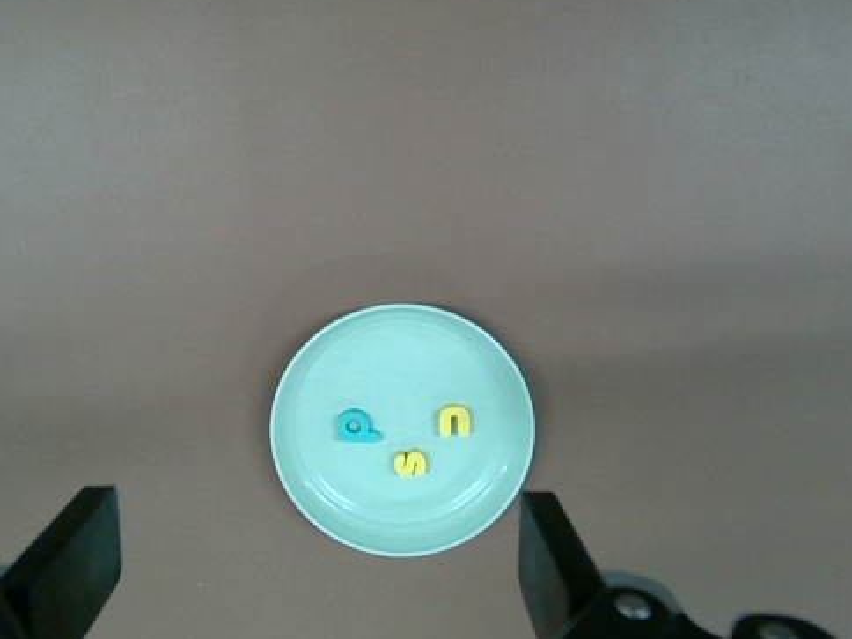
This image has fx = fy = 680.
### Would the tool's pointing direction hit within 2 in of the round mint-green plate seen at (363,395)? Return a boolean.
false

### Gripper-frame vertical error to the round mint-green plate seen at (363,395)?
down: 3.5 in

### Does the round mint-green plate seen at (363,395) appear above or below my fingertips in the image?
above

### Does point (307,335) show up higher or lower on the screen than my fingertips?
higher

